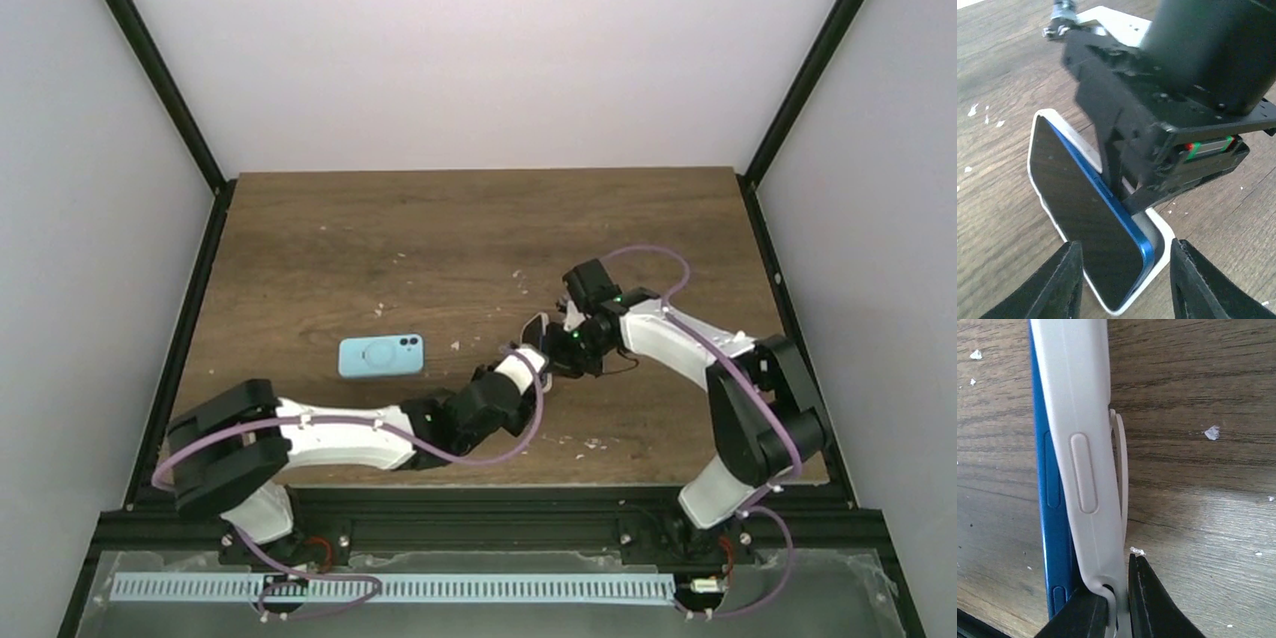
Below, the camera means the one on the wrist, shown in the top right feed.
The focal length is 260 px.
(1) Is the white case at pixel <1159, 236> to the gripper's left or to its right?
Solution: right
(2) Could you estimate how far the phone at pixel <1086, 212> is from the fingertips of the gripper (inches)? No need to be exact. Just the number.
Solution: 3
